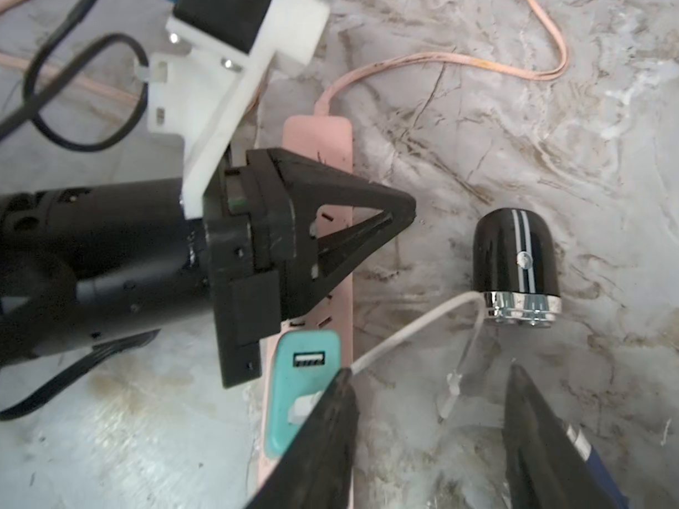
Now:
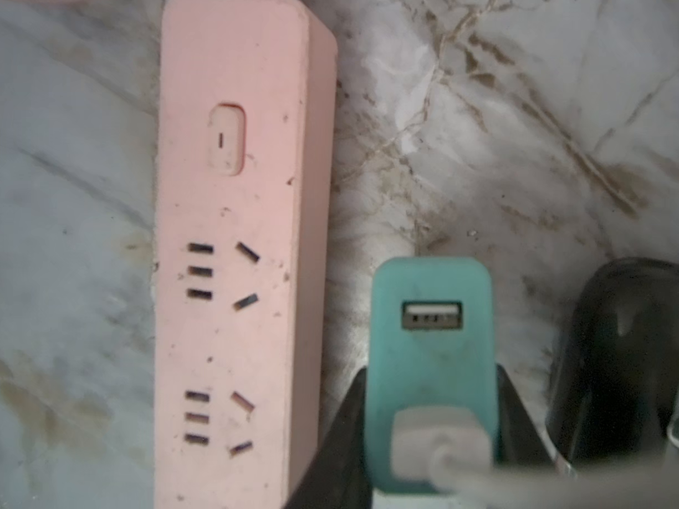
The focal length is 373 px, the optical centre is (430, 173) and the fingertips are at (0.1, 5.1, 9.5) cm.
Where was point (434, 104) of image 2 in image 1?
[395, 166]
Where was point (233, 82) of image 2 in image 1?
[320, 146]
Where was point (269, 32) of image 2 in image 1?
[334, 128]
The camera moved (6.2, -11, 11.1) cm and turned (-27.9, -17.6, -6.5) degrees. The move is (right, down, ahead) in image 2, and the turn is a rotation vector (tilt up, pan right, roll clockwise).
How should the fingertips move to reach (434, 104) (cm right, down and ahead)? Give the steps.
Match in image 1: (395, 166)
Lens distortion: small
With the camera's turn undone = (395, 166) rotated by (27.9, 17.6, 6.5) degrees = (530, -35)
Disparity in y = -35 - 104 = -139 px
Pixels from centre = -35 - 173 = -208 px
Depth = (focal length × move down - pixels from centre × move ahead) / disparity = (373 × (-11) - (-208) × 11.1) / (-139) = (-4103 - (-2308.8)) / (-139) = -1794.2 / (-139) = 12.9 cm
Right of the camera ≈ 0.1 cm
Down from the camera ≈ -2.2 cm
Offset = (right, down, depth) - fingertips = (0.1, -2.2, 12.9) - (0.1, 5.1, 9.5) = (0.0, -7.3, 3.4) cm
Between the fingers? no
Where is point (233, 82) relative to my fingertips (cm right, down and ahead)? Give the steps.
Match in image 1: (320, 146)
Lens distortion: small
With the camera's turn undone = (320, 146) rotated by (27.9, 17.6, 6.5) degrees = (447, -63)
Disparity in x = 447 - 233 = 214 px
Pixels from centre = 447 - 430 = 17 px
Depth = (focal length × move right - pixels from centre × move ahead) / disparity = (373 × 6.2 - 17 × 11.1) / 214 = (2312.6 - 188.7) / 214 = 2123.9 / 214 = 9.9 cm
Right of the camera = (x - centre x) × depth / focal length = (233 - 430) × 9.9 / 373 = -5.2 cm
Down from the camera = (y - centre y) × depth / focal length = (82 - 173) × 9.9 / 373 = -2.4 cm
Offset = (right, down, depth) - fingertips = (-5.2, -2.4, 9.9) - (0.1, 5.1, 9.5) = (-5.3, -7.5, 0.4) cm
Between the fingers? no
